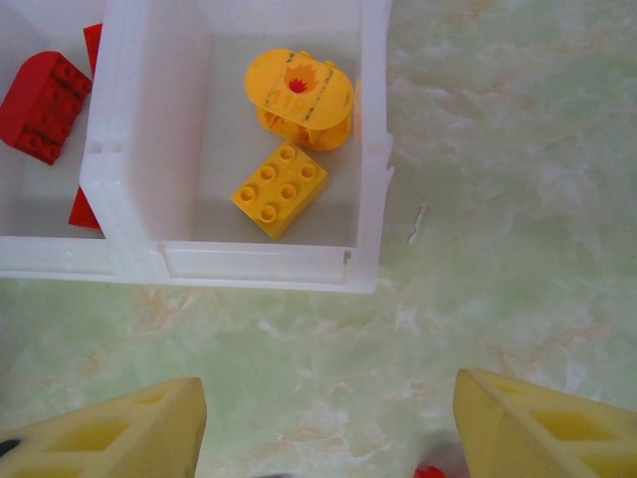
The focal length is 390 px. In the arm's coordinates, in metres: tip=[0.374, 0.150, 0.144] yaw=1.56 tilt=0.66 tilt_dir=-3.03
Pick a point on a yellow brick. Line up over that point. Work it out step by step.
Yellow brick: at (275, 194)
Spot straight below the gripper: (349, 354)
Gap right in the picture ~ -0.038 m
Gap up in the picture ~ 0.088 m
Picture right, in the arm's axes = (cos(yaw), sin(yaw)) = (cos(1.56), sin(1.56)) = (0.011, 1.000)
Picture up, in the arm's axes = (-sin(yaw), cos(yaw)) = (-1.000, 0.011)
Move = gap right * picture right + gap up * picture up = -0.038 * (0.011, 1.000) + 0.088 * (-1.000, 0.011) = (-0.088, -0.037) m
New position = tip + move = (0.374, 0.150) + (-0.088, -0.037) = (0.286, 0.113) m
Length of the move = sqrt((-0.088)**2 + (-0.037)**2) = 0.095 m
Lined up before moving (within 0.02 m)? 0.095 >= 0.02, so no
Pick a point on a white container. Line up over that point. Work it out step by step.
White container: at (175, 138)
Spot straight below the gripper: (349, 354)
Gap right in the picture ~ -0.088 m
Gap up in the picture ~ 0.115 m
Picture right, in the arm's axes = (cos(yaw), sin(yaw)) = (cos(1.56), sin(1.56)) = (0.011, 1.000)
Picture up, in the arm's axes = (-sin(yaw), cos(yaw)) = (-1.000, 0.011)
Move = gap right * picture right + gap up * picture up = -0.088 * (0.011, 1.000) + 0.115 * (-1.000, 0.011) = (-0.116, -0.087) m
New position = tip + move = (0.374, 0.150) + (-0.116, -0.087) = (0.258, 0.063) m
Length of the move = sqrt((-0.116)**2 + (-0.087)**2) = 0.145 m
Lined up before moving (within 0.02 m)? 0.145 >= 0.02, so no
